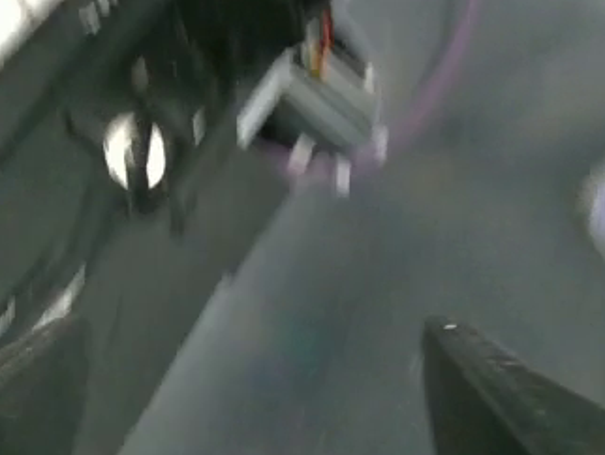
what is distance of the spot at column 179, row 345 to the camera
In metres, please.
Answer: 0.362 metres.
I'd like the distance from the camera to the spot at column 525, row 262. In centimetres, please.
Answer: I'd estimate 48.0 centimetres.
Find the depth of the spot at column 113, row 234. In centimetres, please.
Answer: Around 35.5 centimetres.
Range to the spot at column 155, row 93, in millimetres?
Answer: 373 millimetres.
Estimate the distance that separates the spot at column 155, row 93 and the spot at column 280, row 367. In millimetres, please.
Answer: My estimate is 156 millimetres.
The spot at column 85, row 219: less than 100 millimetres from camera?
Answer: No
